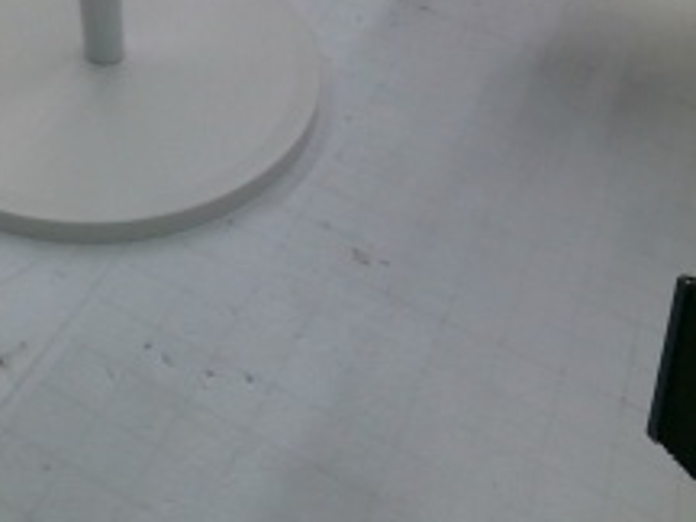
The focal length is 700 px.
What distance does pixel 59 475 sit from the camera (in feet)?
0.705

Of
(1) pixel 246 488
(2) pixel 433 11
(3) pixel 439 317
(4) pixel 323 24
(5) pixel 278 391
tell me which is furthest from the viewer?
(2) pixel 433 11

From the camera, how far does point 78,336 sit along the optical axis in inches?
9.65

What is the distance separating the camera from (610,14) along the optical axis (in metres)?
0.442

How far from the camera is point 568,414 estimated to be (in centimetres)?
27.0

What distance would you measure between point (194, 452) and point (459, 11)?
301 millimetres

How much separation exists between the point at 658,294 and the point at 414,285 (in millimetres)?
106

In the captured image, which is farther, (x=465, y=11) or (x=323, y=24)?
(x=465, y=11)

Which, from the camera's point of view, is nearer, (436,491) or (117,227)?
(436,491)

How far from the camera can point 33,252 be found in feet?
0.858

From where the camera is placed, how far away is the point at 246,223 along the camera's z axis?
29.2 centimetres

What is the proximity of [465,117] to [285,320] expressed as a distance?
0.509 ft

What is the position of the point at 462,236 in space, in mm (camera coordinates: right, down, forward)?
(48, -10, 312)

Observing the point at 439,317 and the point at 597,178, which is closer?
the point at 439,317

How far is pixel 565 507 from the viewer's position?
24.8 cm

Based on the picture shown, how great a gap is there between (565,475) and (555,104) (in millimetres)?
202

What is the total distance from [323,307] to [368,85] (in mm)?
139

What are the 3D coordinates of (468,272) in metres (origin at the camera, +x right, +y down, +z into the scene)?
(0.049, 0.005, 0.301)

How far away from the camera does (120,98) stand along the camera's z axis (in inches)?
12.05

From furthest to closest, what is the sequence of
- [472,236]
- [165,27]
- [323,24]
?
[323,24] → [165,27] → [472,236]

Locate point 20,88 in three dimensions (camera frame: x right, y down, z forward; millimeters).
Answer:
(-148, -78, 298)

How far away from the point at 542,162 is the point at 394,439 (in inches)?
6.60

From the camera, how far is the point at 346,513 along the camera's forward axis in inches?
9.05
